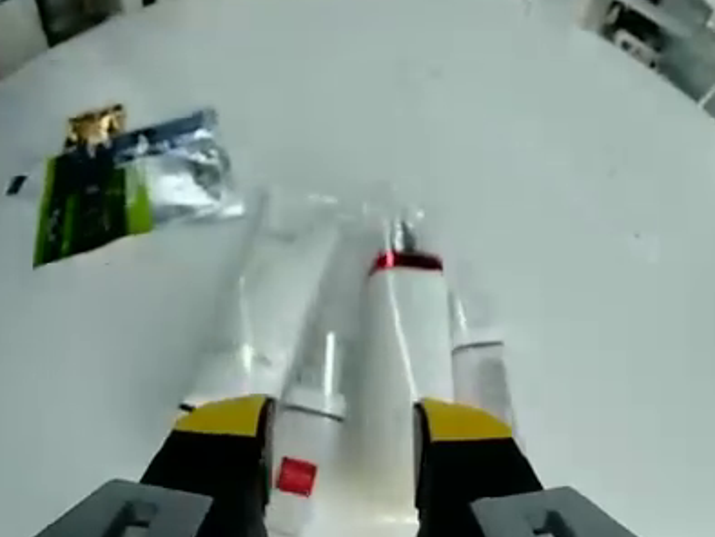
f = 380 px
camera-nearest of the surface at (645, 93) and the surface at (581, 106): The surface at (581, 106)
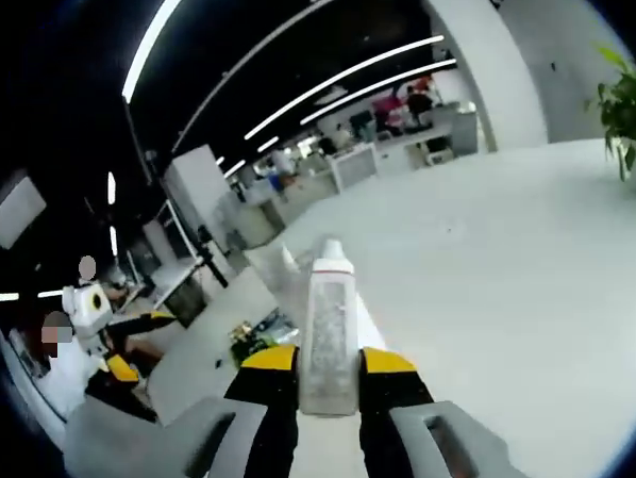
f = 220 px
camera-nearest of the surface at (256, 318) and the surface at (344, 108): The surface at (256, 318)
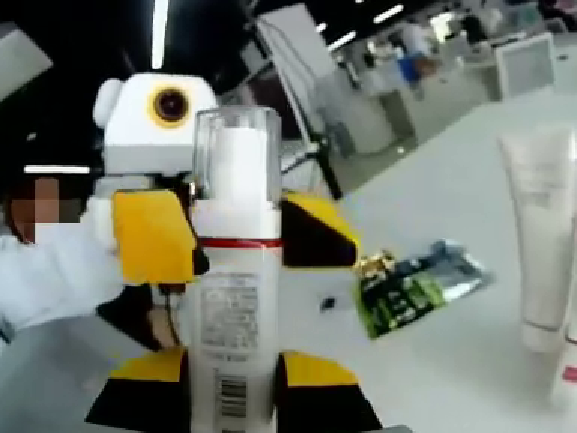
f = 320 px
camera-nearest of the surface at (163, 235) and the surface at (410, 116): The surface at (163, 235)
